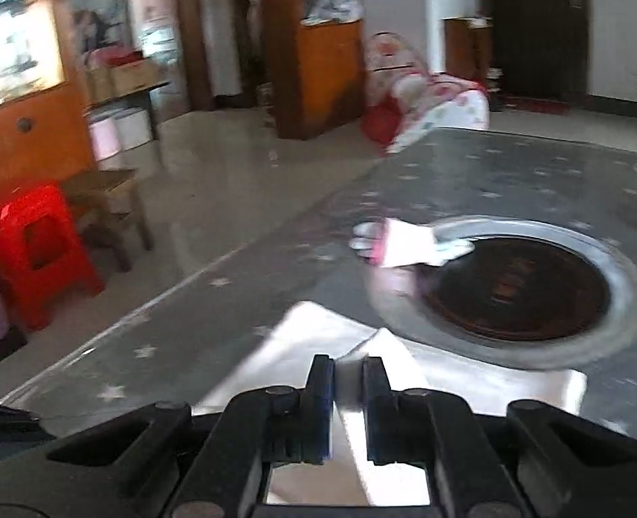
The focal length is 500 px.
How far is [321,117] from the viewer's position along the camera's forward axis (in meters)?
3.671

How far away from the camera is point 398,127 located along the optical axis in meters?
3.199

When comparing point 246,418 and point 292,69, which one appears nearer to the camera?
point 246,418

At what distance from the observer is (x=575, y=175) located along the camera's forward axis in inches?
31.21

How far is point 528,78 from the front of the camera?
13.441 ft

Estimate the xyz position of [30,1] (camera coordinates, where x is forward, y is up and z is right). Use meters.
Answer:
(1.762, 1.139, -1.314)

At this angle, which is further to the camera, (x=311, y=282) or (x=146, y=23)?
(x=146, y=23)

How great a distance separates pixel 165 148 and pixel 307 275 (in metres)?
3.638

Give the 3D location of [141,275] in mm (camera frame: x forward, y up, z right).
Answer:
(2089, -73, -769)

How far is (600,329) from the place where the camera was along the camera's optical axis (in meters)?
0.442

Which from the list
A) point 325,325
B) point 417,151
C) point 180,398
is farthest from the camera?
point 417,151

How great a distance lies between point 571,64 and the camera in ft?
12.492

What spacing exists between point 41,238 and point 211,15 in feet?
11.879

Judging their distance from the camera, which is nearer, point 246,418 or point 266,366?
point 246,418

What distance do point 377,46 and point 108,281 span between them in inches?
111.47

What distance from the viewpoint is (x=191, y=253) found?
7.294 ft

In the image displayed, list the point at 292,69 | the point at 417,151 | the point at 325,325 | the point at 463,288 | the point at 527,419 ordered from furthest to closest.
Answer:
the point at 292,69 > the point at 417,151 > the point at 463,288 > the point at 325,325 > the point at 527,419

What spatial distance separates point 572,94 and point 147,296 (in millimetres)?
3904

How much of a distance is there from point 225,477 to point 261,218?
2453 mm

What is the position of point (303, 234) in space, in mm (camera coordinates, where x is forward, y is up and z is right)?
(697, 34, -21)

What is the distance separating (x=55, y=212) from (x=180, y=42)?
353.6 cm

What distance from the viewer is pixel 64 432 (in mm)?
392

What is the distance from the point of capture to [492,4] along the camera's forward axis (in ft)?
13.030
